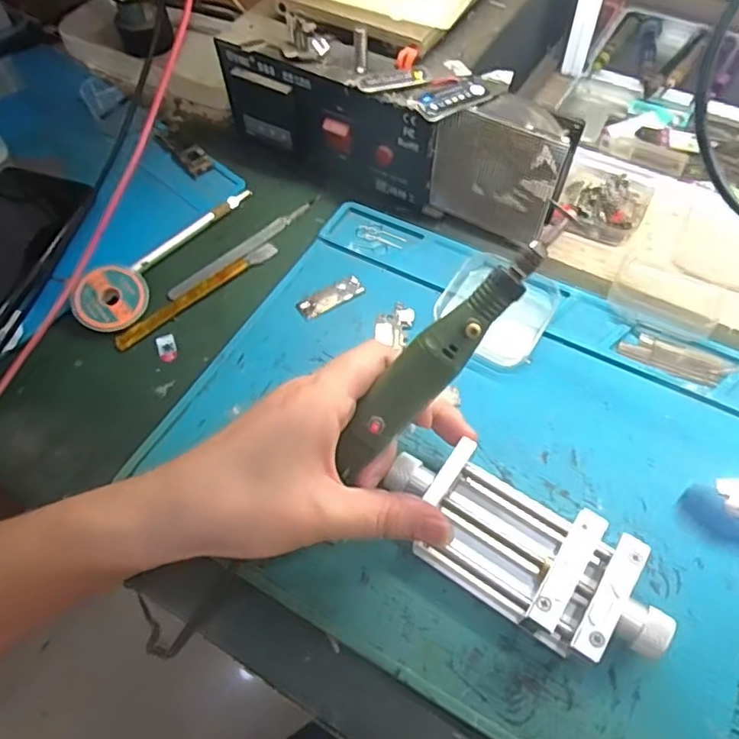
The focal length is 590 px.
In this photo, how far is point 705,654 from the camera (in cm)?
26.5

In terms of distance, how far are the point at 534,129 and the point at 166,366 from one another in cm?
25.3

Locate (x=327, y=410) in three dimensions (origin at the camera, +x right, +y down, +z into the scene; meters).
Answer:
(-0.018, 0.017, 0.252)

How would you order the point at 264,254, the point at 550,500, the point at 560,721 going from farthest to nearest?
the point at 264,254 → the point at 550,500 → the point at 560,721

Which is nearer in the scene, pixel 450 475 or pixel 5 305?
pixel 450 475

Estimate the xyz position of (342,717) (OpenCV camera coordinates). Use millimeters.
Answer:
(-12, 154, 261)

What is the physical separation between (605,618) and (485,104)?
27.4cm

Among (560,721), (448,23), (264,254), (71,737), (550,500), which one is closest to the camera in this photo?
(560,721)

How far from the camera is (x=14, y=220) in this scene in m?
0.45

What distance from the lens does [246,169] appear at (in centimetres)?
44.0

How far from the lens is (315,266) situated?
39.0 centimetres

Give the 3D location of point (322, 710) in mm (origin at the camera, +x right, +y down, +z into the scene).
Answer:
(-21, 153, 264)

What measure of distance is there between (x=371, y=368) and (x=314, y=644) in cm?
13.2

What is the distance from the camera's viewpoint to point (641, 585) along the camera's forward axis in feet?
0.92

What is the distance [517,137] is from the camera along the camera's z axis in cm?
34.1

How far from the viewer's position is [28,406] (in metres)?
0.35

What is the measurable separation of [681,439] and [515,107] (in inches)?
8.16

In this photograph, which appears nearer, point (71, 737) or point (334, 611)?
point (334, 611)

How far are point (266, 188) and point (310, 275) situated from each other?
0.09 m

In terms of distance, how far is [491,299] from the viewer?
0.791 ft

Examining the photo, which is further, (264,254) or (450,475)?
(264,254)

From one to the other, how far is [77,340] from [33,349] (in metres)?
0.02

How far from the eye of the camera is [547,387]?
1.115ft
